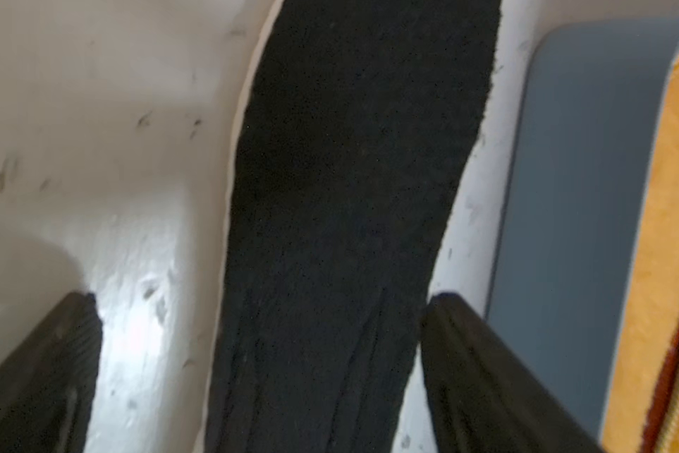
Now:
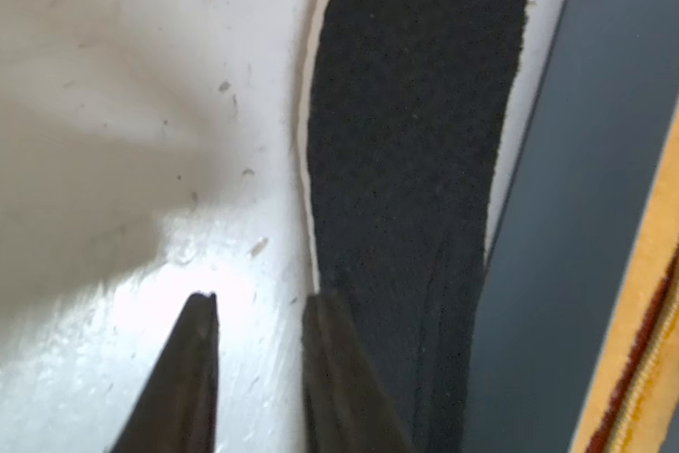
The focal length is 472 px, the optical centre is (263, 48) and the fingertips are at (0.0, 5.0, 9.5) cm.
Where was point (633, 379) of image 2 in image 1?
[658, 441]
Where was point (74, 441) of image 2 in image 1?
out of view
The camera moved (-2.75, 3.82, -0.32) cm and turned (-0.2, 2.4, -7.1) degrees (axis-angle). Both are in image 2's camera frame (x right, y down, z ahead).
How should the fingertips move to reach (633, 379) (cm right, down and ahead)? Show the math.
Match in image 1: (658, 441)
Lens distortion: small
Without the rotation = (658, 441) rotated by (0.2, -2.4, 7.1) degrees = (575, 469)
Parallax in y = 469 - 379 = 90 px
Pixels from centre = 469 - 48 = 421 px
Depth = (focal length × move down - pixels from centre × move ahead) / parallax = (472 × 3.82 - 421 × (-0.32)) / 90 = (1803.04 - (-134.72)) / 90 = 1937.76 / 90 = 21.5 cm
Right of the camera ≈ 16.9 cm
Down from the camera ≈ 14.1 cm
From the fingertips = (right, down, depth) - fingertips = (16.9, 14.1, 21.5) - (0.0, 5.0, 9.5) = (16.9, 9.1, 12.0) cm
Between the fingers? no
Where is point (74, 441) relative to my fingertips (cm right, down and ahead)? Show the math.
Match in image 1: out of view, so can't triangulate
Estimated depth ≈ 10.2 cm
Right of the camera ≈ -4.1 cm
Down from the camera ≈ 8.0 cm
From the fingertips = (right, down, depth) - fingertips = (-4.1, 8.0, 10.2) - (0.0, 5.0, 9.5) = (-4.1, 3.0, 0.7) cm
Between the fingers? no
